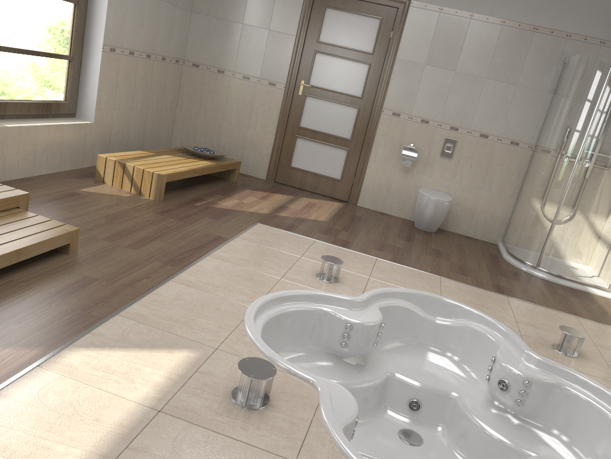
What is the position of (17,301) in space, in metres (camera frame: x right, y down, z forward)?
(-1.26, 0.31, 2.31)

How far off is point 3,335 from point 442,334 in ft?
8.41

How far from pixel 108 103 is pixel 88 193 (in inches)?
46.5

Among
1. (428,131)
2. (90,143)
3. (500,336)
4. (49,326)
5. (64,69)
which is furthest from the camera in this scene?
(428,131)

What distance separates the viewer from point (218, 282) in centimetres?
299

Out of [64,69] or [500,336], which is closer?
[500,336]

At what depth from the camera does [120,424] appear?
1728 millimetres

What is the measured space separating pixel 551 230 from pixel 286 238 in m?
2.35

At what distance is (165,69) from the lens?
5576 millimetres

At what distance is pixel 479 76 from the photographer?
5221 mm

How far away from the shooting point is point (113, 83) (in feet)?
15.6

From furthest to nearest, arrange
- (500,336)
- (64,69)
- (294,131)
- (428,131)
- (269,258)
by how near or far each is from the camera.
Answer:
(294,131), (428,131), (64,69), (269,258), (500,336)

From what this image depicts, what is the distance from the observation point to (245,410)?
1.95 m

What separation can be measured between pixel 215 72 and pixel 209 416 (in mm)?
4691

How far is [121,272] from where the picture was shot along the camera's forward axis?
2819mm

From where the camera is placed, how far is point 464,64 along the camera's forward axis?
5.23m

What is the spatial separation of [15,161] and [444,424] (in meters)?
3.48

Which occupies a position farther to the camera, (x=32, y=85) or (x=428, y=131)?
(x=428, y=131)

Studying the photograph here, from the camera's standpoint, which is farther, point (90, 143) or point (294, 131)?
point (294, 131)

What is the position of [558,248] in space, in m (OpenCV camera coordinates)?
(2.20, 0.16, 4.59)

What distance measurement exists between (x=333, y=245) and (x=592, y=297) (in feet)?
7.33

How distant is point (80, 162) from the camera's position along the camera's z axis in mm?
4623

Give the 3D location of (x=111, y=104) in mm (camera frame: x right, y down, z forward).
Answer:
(-1770, -1139, 4823)
